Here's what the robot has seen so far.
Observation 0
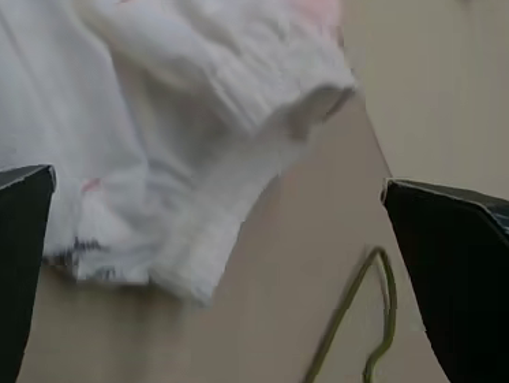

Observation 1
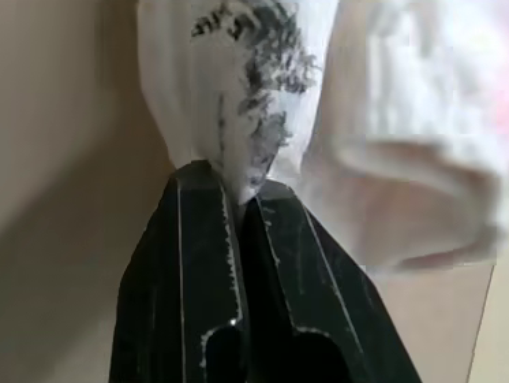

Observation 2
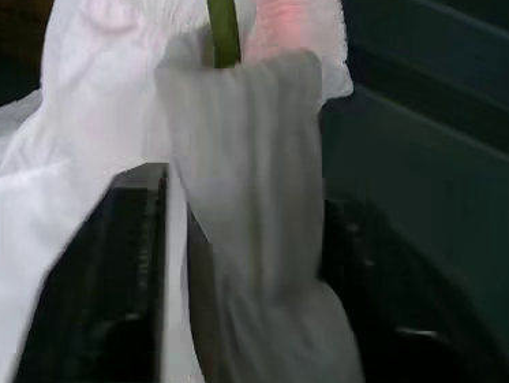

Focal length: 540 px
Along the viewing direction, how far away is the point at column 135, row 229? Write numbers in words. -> Seven centimetres
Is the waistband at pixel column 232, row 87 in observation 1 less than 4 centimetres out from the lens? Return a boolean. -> False
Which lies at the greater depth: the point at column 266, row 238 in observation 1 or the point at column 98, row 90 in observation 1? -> The point at column 98, row 90 in observation 1
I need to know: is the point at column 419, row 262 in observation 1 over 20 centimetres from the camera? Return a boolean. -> False
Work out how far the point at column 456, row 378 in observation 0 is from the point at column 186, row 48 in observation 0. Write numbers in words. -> Twelve centimetres
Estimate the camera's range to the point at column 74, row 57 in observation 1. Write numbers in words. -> Ten centimetres
